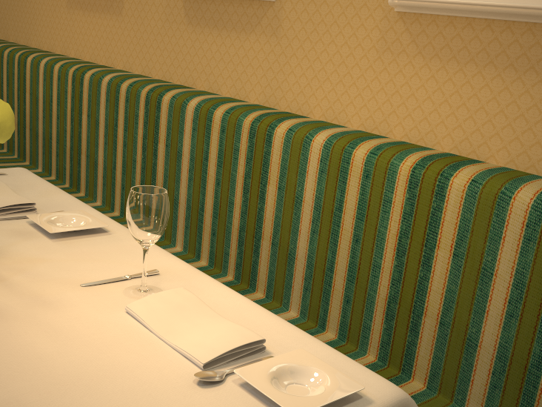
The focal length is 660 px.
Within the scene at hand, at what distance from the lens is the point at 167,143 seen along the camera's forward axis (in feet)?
9.56

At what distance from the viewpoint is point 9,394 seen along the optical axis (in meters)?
1.00

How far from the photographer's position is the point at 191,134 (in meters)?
2.77

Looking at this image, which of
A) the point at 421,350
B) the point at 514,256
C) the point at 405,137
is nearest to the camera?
the point at 514,256

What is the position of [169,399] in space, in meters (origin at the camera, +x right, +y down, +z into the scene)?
(-0.16, 0.31, 1.03)

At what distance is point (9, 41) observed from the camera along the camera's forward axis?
464 cm

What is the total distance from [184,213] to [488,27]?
1497 mm

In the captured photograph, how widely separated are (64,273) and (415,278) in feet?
3.29

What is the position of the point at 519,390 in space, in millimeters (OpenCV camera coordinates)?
(661, 497, 1704)

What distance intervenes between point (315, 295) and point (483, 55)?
96cm

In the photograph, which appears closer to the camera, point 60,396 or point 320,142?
point 60,396

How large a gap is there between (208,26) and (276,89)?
53 cm

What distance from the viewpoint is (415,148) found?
2.04 meters

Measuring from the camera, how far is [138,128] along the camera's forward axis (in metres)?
3.09

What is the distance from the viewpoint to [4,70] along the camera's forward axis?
431 cm

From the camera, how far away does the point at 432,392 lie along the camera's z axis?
1.92 metres

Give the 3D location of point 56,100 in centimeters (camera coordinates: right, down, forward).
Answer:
(-119, -57, 375)

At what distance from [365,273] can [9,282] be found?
3.60ft

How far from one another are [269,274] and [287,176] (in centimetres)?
39

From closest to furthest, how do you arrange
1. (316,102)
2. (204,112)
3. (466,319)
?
(466,319), (316,102), (204,112)

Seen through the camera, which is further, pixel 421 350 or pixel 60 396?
pixel 421 350

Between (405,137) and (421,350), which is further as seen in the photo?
(405,137)

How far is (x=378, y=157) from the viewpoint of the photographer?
202cm
